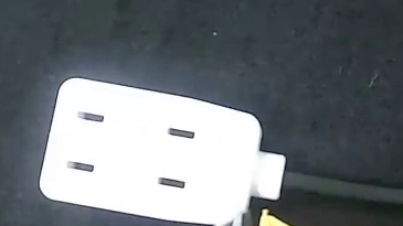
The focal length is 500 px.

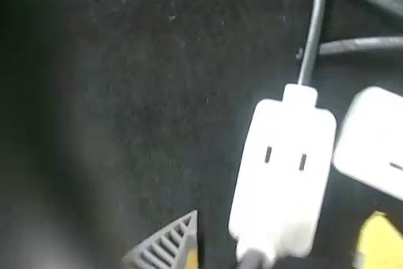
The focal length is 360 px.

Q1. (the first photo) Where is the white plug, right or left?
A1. left

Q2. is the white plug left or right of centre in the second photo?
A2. right

